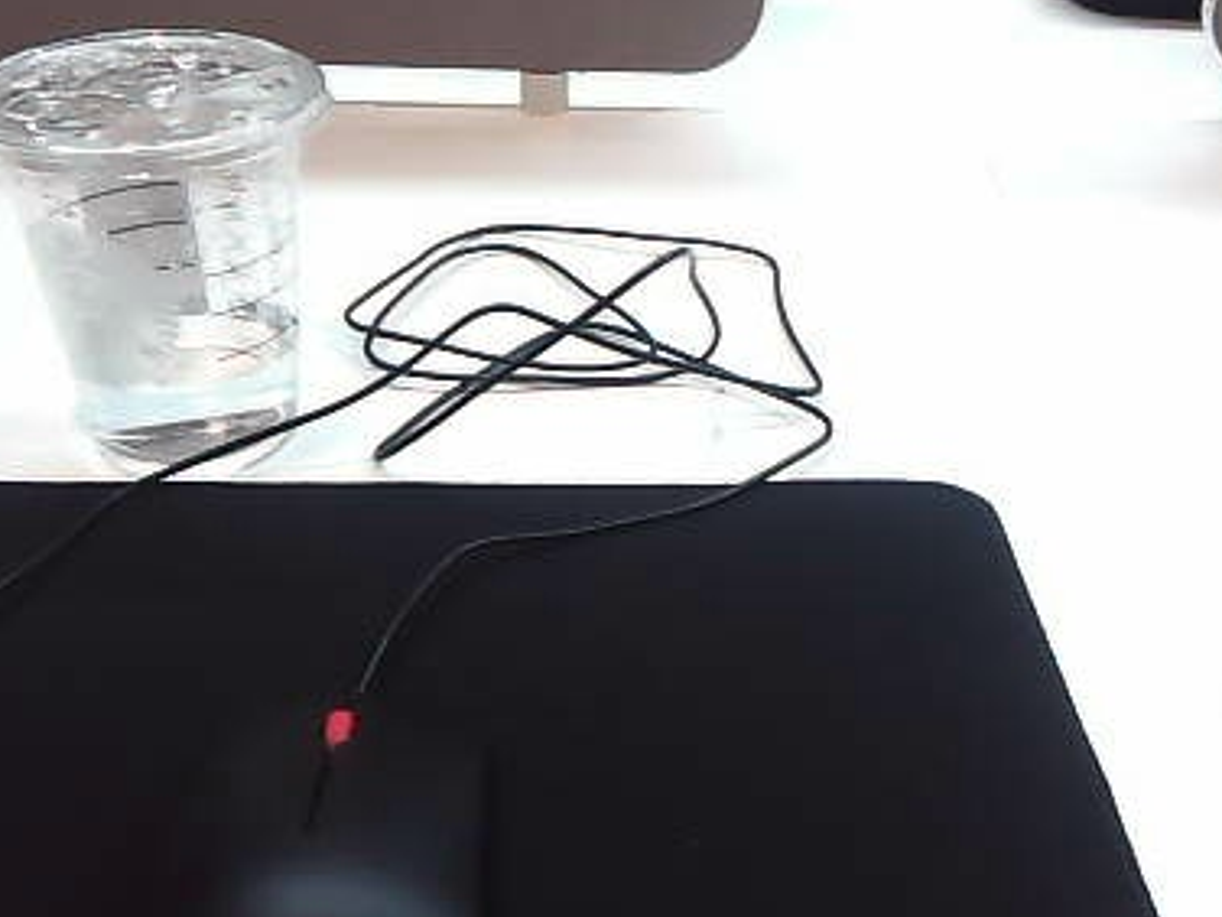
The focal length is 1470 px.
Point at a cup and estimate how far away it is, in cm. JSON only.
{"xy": [144, 147], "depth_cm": 35.6}
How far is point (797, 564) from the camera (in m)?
0.378
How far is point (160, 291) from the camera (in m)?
0.383
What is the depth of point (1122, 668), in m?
0.350
